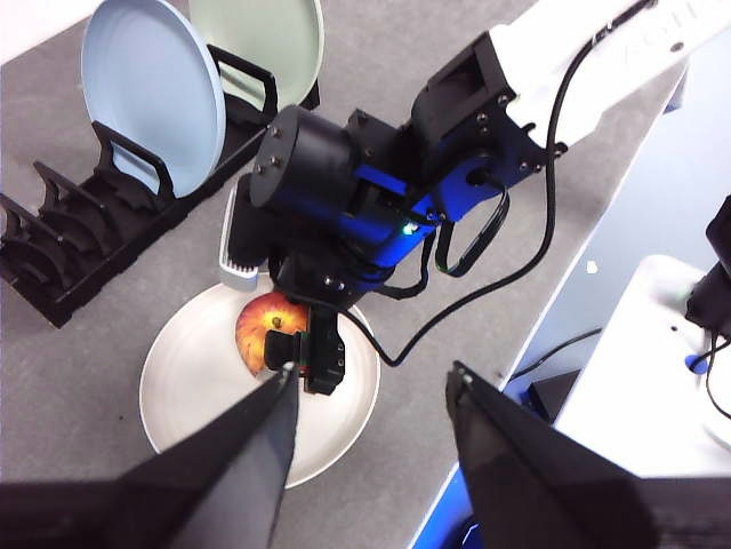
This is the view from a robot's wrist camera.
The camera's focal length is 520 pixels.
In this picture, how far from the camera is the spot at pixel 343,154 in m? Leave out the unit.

0.274

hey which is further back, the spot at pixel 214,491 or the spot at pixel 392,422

spot at pixel 392,422

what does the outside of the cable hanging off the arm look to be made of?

black rubber or plastic

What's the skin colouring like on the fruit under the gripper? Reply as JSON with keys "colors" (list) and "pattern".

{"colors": ["red", "yellow"], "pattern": "streaky"}

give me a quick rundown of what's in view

A robot arm with a black gripper is reaching over an apple on a white plate, on a grey surface. A black rack at upper left holds a light blue plate and a pale green one. Dark gripper fingers show blurred at the bottom, and part of another arm is visible at the right edge.

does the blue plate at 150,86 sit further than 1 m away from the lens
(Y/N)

N.

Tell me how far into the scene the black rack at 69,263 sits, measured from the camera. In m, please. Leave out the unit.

0.499

